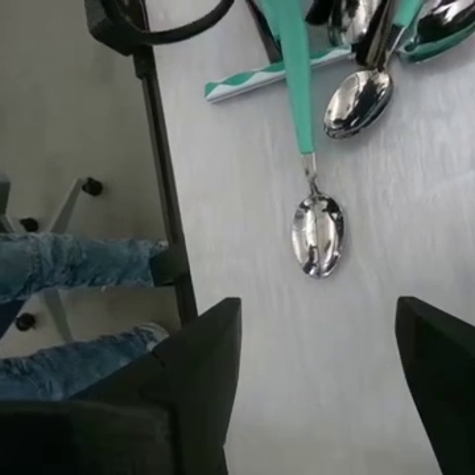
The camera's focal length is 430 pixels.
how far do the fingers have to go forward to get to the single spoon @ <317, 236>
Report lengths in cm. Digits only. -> 17.3
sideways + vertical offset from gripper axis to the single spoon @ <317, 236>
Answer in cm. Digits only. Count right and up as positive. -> +1.7, -4.3
